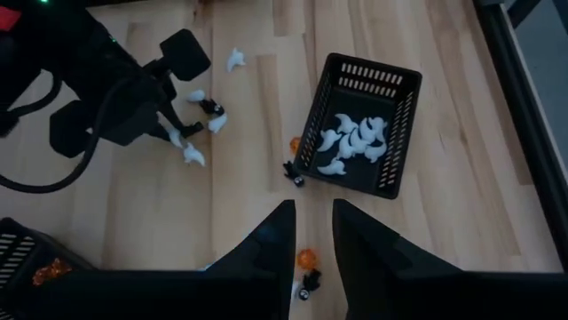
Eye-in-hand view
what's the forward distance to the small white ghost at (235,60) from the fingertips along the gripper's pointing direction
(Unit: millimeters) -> 340
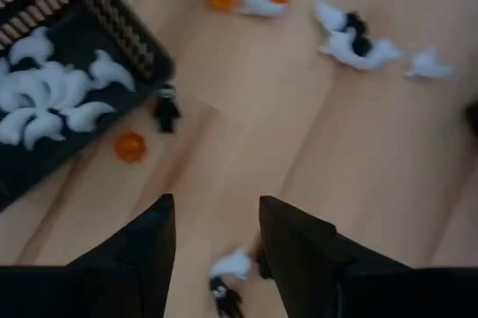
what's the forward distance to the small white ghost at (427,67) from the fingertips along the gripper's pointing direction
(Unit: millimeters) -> 145
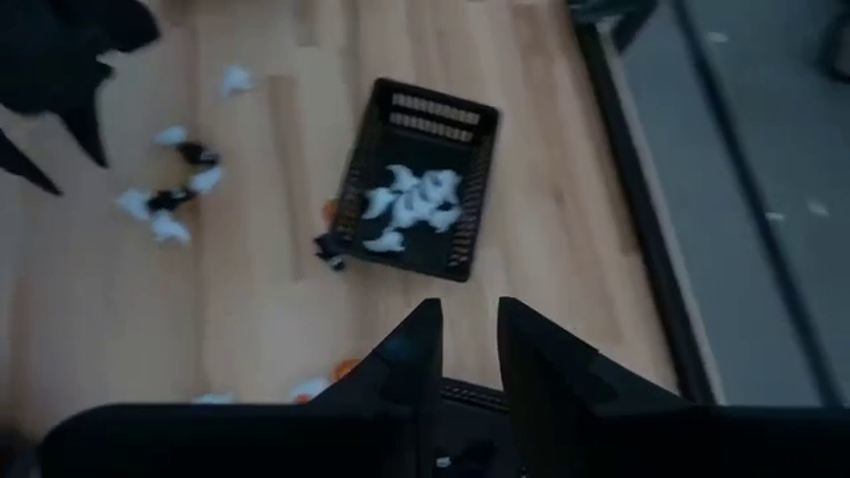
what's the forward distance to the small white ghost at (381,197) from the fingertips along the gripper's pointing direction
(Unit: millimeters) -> 272
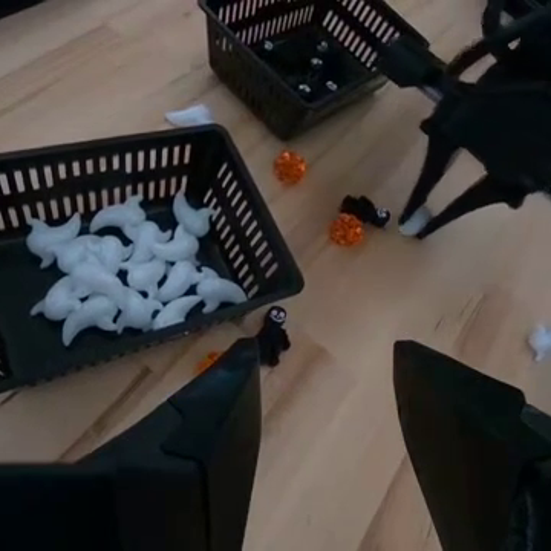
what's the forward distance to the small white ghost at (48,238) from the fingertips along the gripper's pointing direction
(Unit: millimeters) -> 157
